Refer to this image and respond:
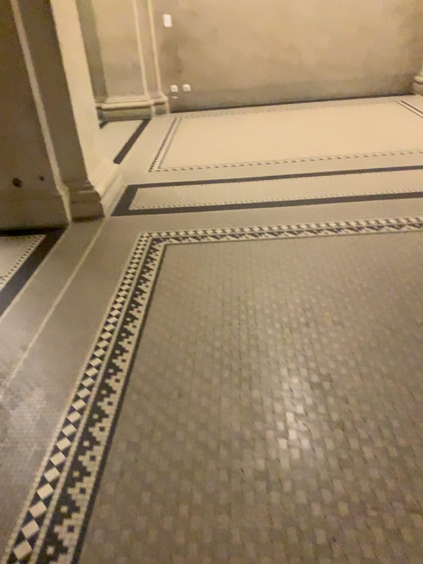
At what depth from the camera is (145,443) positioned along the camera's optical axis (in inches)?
63.5

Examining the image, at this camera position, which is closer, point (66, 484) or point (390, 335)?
point (66, 484)

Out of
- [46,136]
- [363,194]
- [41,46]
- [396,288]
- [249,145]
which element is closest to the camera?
[396,288]

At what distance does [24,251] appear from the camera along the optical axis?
3029 mm

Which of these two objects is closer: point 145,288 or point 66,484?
point 66,484

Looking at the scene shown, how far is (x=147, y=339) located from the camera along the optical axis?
212cm

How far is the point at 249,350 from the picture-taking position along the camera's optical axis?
2008mm

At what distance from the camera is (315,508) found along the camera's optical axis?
136 cm

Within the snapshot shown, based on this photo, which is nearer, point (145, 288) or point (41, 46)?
point (145, 288)

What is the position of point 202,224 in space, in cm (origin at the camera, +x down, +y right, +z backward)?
(-35, -5, -319)

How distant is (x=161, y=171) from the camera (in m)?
4.28

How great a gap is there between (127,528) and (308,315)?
4.04 ft

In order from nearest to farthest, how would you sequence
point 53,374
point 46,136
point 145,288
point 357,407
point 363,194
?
point 357,407, point 53,374, point 145,288, point 46,136, point 363,194

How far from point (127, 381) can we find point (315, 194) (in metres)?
2.26

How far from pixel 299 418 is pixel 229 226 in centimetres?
170

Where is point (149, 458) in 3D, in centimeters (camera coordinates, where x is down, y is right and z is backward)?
(61, -20, -156)

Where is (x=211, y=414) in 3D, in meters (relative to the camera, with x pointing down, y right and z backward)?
(0.51, 0.00, -1.70)

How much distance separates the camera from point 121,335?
216 centimetres

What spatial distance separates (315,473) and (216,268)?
138cm

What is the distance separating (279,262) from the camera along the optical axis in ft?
8.71

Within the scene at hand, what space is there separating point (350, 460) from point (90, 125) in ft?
10.1

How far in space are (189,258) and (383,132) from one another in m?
3.12

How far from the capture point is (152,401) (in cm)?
178
